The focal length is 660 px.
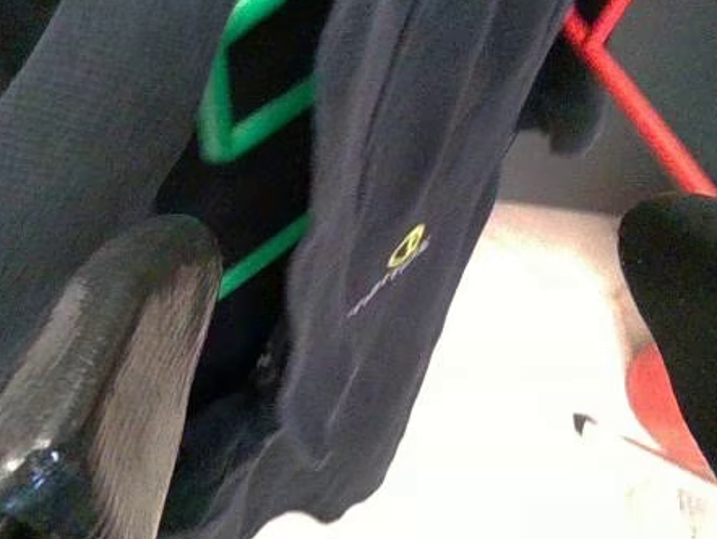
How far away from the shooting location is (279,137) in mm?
114

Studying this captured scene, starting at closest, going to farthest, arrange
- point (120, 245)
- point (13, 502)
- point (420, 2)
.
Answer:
point (13, 502), point (120, 245), point (420, 2)

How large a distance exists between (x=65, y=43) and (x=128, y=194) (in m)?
0.025

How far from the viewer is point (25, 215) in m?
0.094

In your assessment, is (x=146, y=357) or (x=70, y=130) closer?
(x=146, y=357)

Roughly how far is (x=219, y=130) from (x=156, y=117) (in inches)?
0.54

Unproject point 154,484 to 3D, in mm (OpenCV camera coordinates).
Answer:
(-23, 24, 72)

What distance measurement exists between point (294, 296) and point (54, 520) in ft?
0.277

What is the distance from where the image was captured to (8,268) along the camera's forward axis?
9.3 cm

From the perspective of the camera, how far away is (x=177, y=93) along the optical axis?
9.7 cm

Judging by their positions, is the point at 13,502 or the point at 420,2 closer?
the point at 13,502

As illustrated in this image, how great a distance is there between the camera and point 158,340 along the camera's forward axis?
7.1 centimetres

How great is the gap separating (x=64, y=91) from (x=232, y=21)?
2.7 cm

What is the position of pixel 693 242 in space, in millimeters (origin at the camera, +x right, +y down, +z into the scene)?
(43, -3, 86)

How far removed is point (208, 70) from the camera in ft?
0.322

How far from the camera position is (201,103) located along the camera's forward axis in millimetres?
102

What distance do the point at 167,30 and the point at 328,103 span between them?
0.092 ft

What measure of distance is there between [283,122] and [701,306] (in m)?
0.071

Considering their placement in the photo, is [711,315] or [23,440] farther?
[711,315]

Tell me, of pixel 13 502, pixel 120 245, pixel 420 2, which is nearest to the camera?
pixel 13 502

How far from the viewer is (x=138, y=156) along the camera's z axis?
9.9 centimetres

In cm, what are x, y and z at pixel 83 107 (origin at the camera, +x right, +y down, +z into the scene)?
(-4.0, -2.4, 9.1)

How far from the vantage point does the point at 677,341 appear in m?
0.092
